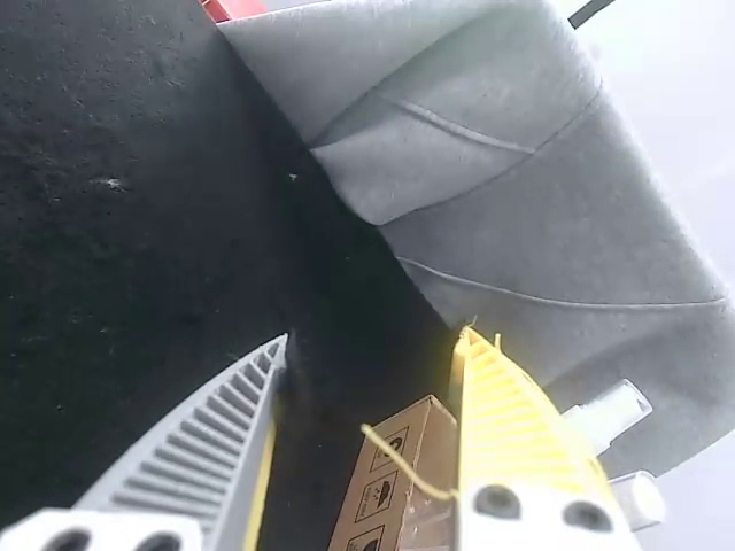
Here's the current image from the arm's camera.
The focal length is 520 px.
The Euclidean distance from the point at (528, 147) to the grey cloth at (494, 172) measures 1.2 inches.
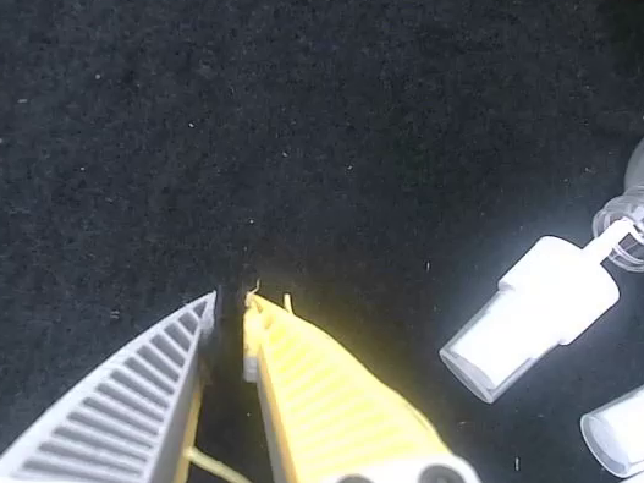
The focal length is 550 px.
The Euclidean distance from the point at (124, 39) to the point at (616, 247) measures 5.2 inches.
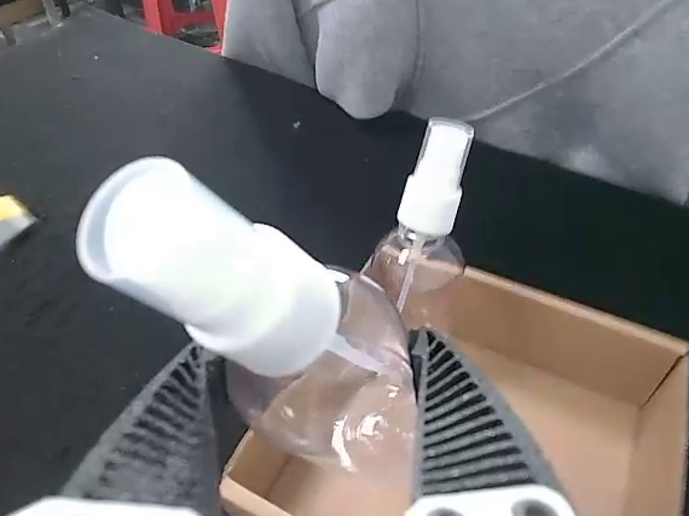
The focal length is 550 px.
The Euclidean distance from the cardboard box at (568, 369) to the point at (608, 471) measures 2.0 inches.
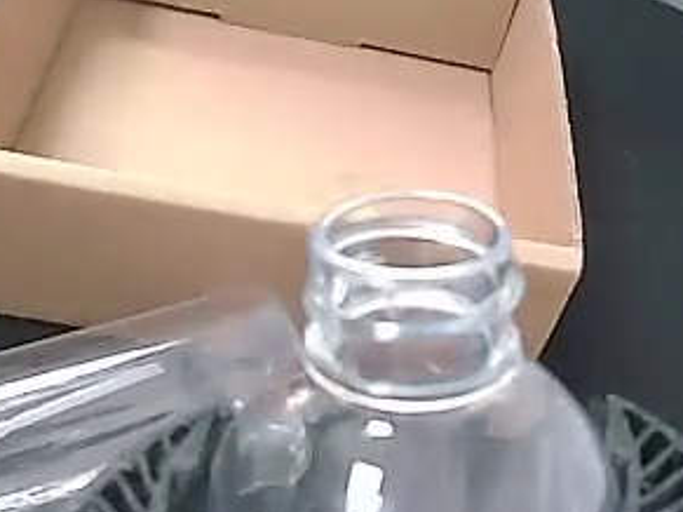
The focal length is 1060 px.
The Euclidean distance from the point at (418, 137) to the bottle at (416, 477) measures 9.5 inches.
